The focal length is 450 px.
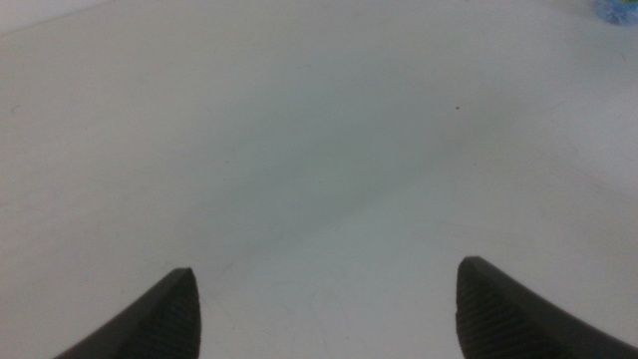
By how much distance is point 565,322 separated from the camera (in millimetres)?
83

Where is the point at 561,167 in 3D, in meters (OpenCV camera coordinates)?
(0.213, -0.011, 0.398)

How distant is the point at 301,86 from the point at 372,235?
7.61 inches

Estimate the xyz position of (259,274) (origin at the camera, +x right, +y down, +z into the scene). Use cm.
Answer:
(-4.3, 7.0, 33.3)

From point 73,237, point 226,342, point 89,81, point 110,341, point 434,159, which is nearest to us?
point 110,341

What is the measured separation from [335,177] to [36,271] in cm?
24.0

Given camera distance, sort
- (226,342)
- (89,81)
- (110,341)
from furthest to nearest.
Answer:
(89,81)
(226,342)
(110,341)

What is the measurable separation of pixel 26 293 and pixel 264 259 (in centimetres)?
16.9

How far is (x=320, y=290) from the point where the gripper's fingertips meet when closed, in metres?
0.212

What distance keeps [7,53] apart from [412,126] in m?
0.446

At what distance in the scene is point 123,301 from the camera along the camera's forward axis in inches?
12.57

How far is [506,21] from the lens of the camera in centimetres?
54.6

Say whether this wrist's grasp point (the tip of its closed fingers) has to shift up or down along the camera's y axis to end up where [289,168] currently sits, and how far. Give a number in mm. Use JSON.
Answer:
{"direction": "up", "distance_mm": 41}

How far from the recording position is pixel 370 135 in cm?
42.6

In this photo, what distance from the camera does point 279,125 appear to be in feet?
1.423

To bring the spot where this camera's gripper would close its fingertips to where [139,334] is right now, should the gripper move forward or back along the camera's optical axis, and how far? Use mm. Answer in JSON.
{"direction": "back", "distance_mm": 36}

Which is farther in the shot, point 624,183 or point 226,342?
point 624,183

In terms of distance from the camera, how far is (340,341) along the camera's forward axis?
303 mm

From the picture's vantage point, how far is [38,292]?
0.322 m

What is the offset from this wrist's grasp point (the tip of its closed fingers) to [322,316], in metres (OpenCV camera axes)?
(-0.001, 0.064, 0.194)

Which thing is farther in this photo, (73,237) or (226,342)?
(73,237)

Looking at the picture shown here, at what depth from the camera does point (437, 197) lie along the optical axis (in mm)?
378

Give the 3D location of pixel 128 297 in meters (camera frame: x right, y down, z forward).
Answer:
(-0.135, 0.084, 0.321)

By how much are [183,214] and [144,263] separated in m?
0.049

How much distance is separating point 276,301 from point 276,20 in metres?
0.362

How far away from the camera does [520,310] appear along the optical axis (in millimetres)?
88

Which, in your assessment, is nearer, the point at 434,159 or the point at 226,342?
the point at 226,342
